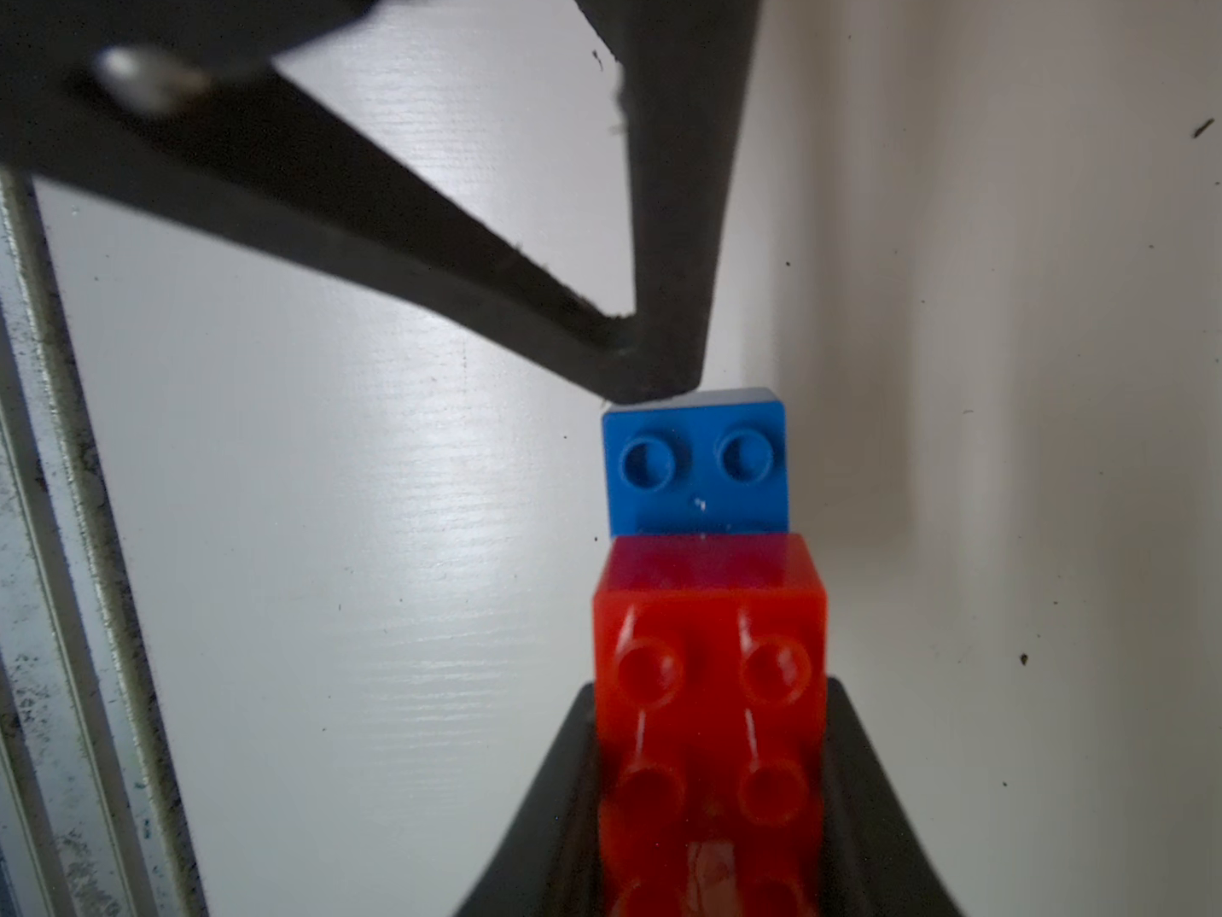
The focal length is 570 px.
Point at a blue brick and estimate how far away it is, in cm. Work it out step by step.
Pixel: (698, 470)
Endpoints: (605, 467), (786, 461)
Apparent span = sqrt((786 - 605)^2 + (467 - 461)^2) = 181 px
Actual span: about 2.9 cm
Depth = focal length * actual span / apparent span = 570 * 2.9 / 181 = 9.1 cm
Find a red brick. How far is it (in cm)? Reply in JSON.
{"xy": [712, 690], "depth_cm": 7.6}
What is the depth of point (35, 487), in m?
0.196
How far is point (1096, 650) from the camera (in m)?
0.217
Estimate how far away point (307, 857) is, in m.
0.220
